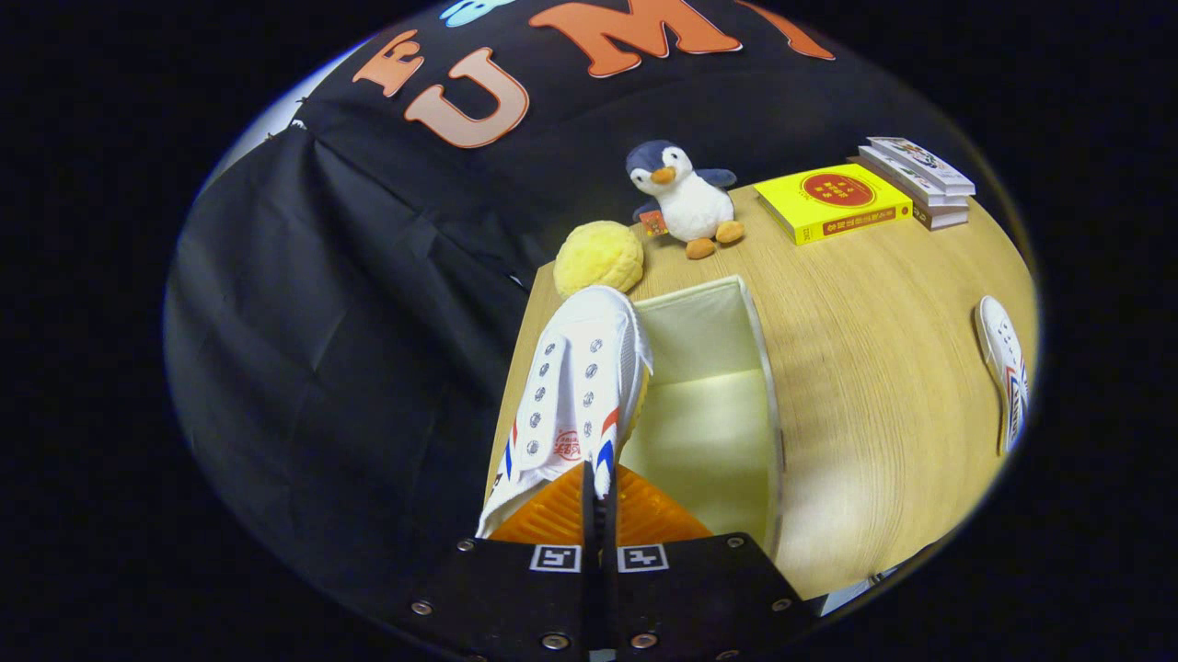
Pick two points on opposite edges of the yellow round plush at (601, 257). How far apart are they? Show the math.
Actual size ≈ 14.7 cm
Edge pixels: (553, 263), (643, 252)
Size in pixels = √((643 − 553)² + (263 − 252)²) = 91 px
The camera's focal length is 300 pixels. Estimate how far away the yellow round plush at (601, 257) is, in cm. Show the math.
Distance from the camera = focal length × actual size ÷ size in pixels = 300 × 14.7 ÷ 91 = 48.5 cm
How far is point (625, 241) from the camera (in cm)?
45.0
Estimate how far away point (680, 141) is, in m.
0.505
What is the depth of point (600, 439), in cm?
13.2
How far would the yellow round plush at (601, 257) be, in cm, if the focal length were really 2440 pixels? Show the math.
Distance from the camera = focal length × actual size ÷ size in pixels = 2440 × 14.7 ÷ 91 = 394.2 cm
